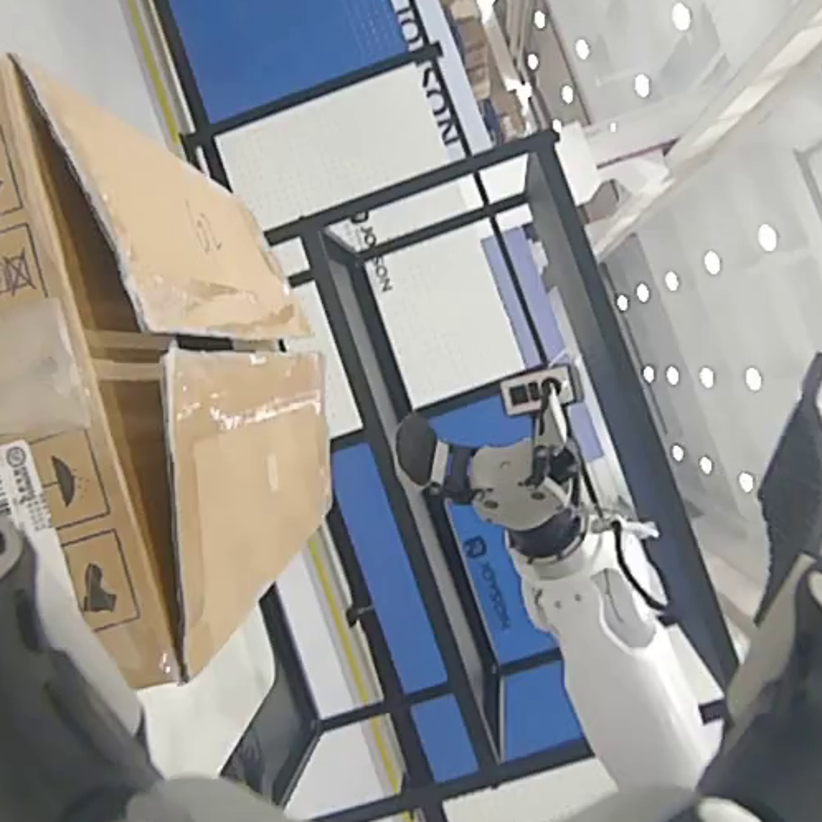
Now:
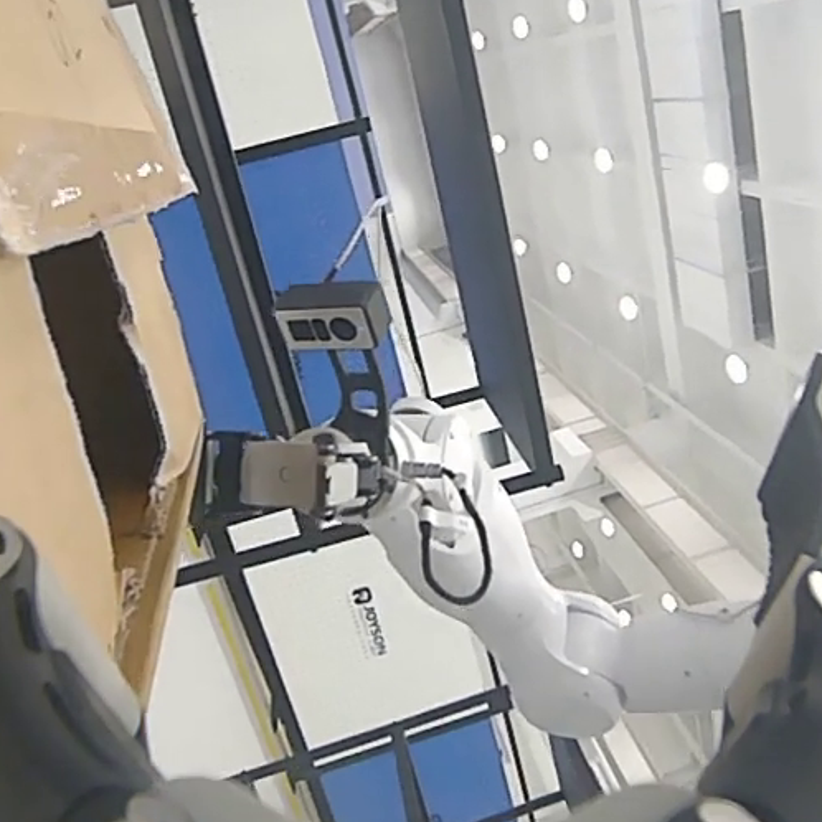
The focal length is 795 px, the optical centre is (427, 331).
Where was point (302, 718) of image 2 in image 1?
out of view
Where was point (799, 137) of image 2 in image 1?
out of view
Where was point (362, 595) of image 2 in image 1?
out of view
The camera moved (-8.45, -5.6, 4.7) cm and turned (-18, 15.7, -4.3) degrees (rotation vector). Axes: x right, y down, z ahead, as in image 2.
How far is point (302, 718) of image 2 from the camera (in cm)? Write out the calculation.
Same point in image 1: out of view, so can't triangulate
Depth by eye ≈ 331.7 cm
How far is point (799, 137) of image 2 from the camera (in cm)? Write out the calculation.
Same point in image 1: out of view, so can't triangulate
Depth by eye ≈ 530.2 cm
